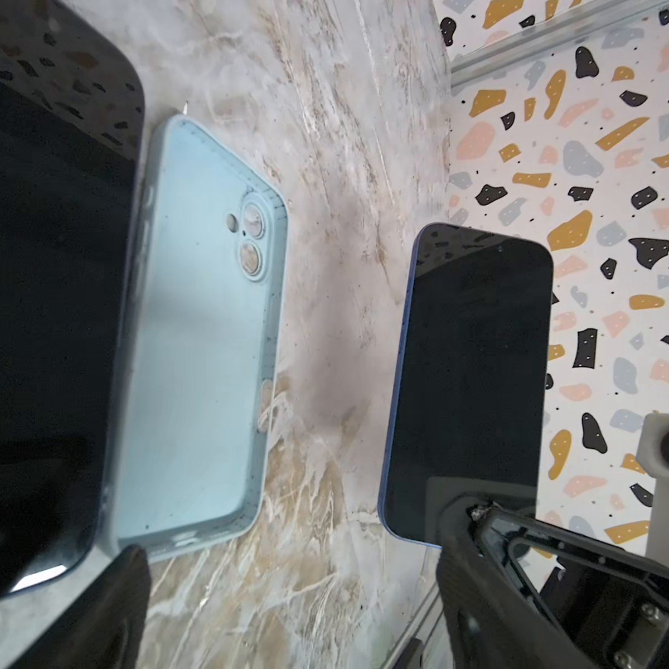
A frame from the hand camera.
- If the image were rotated by four quarter turns, would the dark phone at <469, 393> sit on the right or left? Answer in JSON.
- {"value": "right"}
- Hit the dark phone sideways toward the farthest side edge of the frame. Which way is that, right or left? Answer in JSON.
- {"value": "left"}
- If the camera pans left, will the pale blue case at <186, 472> drift toward the middle of the frame? Answer in JSON.
- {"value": "yes"}
